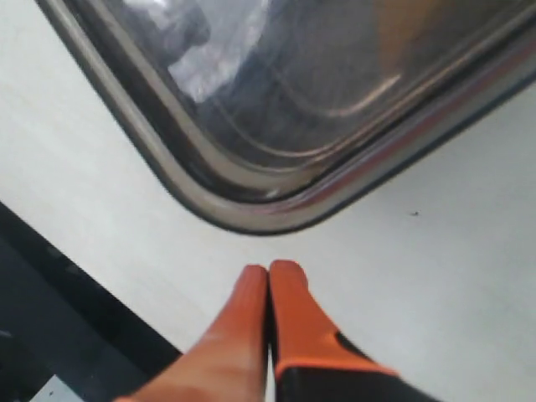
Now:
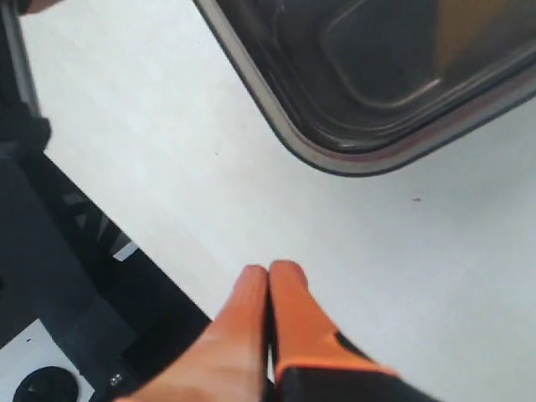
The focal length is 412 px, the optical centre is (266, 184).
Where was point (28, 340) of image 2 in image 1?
[51, 393]
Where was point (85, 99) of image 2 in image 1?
[36, 145]
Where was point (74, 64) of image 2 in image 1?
[19, 109]
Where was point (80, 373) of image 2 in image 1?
out of view
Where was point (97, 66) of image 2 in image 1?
[40, 107]
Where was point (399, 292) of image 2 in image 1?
[413, 330]
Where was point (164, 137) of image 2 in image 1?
[120, 176]
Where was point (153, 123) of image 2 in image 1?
[106, 161]
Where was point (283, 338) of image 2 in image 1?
on the gripper
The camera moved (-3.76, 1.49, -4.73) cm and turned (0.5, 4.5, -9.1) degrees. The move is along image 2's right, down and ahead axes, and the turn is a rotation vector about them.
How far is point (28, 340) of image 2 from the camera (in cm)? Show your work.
Match in image 1: (51, 393)
Lens distortion: small
Without the rotation = (51, 393) rotated by (-0.5, -4.5, 9.1) degrees = (-26, 367)
Parallax in x = -26 - 28 = -54 px
Pixels from centre = -26 - 266 = -292 px
Depth = (focal length · move right - pixels from centre · move ahead) / parallax = (412 · (-3.76) - (-292) · (-4.73)) / (-54) = (-1549.12 - 1381.16) / (-54) = -2930.28 / (-54) = 54.3 cm
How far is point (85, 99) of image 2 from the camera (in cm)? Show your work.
Match in image 1: (36, 145)
Lens distortion: small
Without the rotation = (36, 145) rotated by (-0.5, -4.5, 9.1) degrees = (1, 107)
Parallax in x = 1 - 85 = -84 px
Pixels from centre = 1 - 266 = -265 px
Depth = (focal length · move right - pixels from centre · move ahead) / parallax = (412 · (-3.76) - (-265) · (-4.73)) / (-84) = (-1549.12 - 1253.45) / (-84) = -2802.57 / (-84) = 33.4 cm
